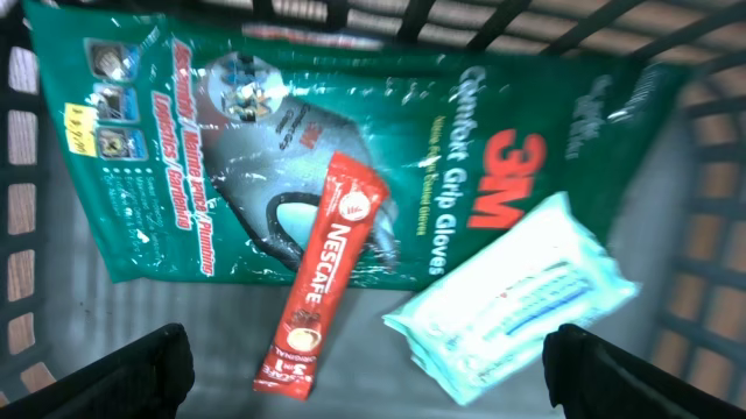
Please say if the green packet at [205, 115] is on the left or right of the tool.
left
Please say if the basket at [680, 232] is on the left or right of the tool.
right
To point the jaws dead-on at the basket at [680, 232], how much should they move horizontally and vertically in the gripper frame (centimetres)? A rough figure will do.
Aligning the claw with the basket at [680, 232] in the gripper's own frame takes 18 centimetres right and 3 centimetres down.
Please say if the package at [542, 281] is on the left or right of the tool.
right
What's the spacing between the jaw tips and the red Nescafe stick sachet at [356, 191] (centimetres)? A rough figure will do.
That's about 10 centimetres.
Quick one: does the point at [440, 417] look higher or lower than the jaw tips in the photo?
The point at [440, 417] is lower in the photo.
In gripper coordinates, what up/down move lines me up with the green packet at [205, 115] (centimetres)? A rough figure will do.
You'd move 4 centimetres up.
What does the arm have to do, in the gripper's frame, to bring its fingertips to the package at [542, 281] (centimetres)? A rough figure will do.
Shift 9 centimetres right, 5 centimetres down and 9 centimetres forward.
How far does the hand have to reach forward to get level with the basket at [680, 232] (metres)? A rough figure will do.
I'd say 0.12 metres.
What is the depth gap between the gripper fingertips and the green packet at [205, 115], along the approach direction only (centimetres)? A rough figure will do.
The green packet at [205, 115]: 10 centimetres.
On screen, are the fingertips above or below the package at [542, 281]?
The fingertips appear below the package at [542, 281] in the shot.
